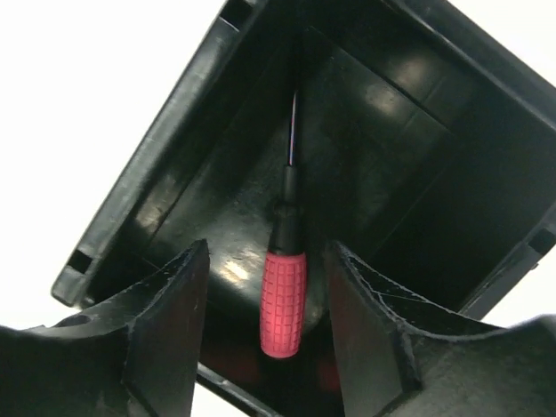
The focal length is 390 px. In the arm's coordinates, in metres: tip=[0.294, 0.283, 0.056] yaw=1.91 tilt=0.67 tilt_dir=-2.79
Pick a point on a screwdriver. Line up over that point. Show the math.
Screwdriver: at (285, 275)
Spot straight below the gripper: (269, 219)
Offset right in the picture ≈ 0.008 m
Offset up in the picture ≈ -0.024 m
Picture right, in the arm's axes = (cos(yaw), sin(yaw)) = (cos(1.91), sin(1.91)) = (-0.333, 0.943)
Picture up, in the arm's axes = (-sin(yaw), cos(yaw)) = (-0.943, -0.333)
Move = offset right · picture right + offset up · picture up = 0.008 · (-0.333, 0.943) + (-0.024) · (-0.943, -0.333) = (0.020, 0.016) m
New position = tip + move = (0.294, 0.283) + (0.020, 0.016) = (0.314, 0.299) m
Length of the move = √(0.020² + 0.016²) = 0.026 m
Lined up before the move (within 0.02 m)? 0.026 ≥ 0.02, so no
